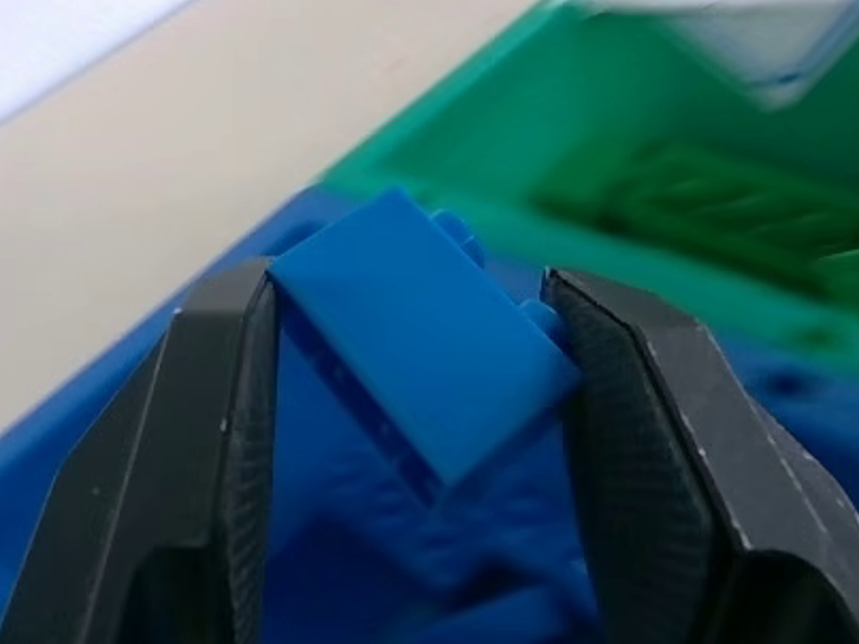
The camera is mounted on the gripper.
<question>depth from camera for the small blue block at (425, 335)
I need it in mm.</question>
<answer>~90 millimeters.</answer>
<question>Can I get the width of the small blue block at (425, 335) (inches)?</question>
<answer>~0.8 inches.</answer>
